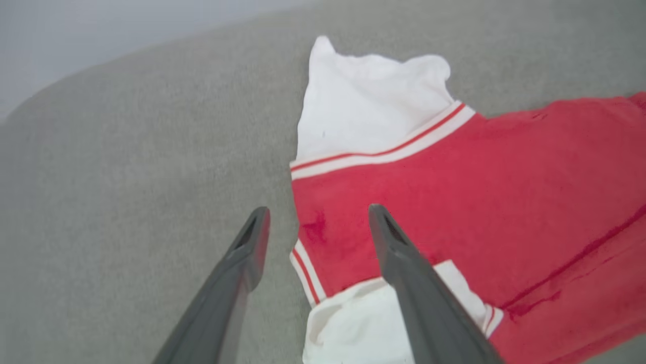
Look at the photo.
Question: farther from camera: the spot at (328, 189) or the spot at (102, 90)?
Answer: spot at (102, 90)

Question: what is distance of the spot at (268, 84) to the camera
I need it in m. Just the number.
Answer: 0.265

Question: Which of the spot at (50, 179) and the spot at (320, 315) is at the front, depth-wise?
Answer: spot at (320, 315)

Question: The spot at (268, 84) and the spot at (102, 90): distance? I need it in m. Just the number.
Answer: 0.194

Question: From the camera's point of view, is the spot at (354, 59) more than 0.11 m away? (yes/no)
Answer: yes

